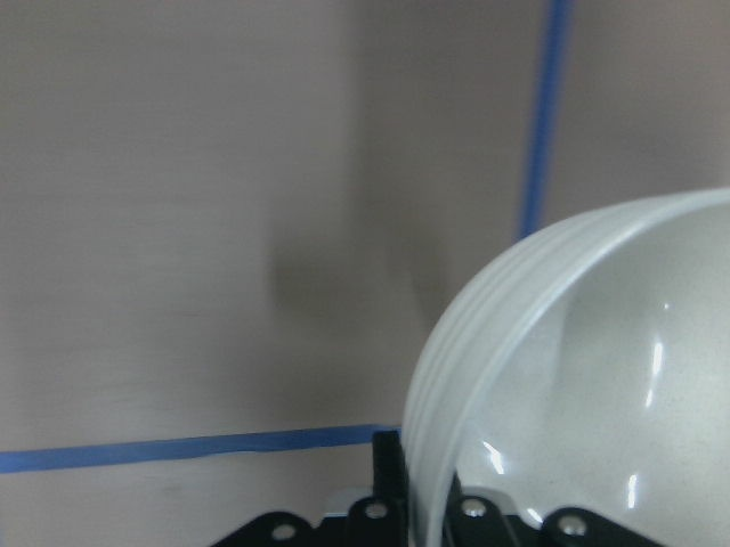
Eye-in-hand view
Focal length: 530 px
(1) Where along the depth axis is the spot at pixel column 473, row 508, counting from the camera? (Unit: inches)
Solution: I'd estimate 4.4 inches.
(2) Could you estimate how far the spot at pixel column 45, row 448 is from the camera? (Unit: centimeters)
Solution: Looks like 23.2 centimeters.
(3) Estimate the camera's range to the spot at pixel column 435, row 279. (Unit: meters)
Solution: 0.240 meters or so.
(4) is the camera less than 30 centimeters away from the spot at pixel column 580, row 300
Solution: Yes.
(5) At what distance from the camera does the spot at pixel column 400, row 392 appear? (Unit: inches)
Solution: I'd estimate 9.9 inches.
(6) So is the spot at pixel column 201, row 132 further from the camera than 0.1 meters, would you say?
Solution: Yes.
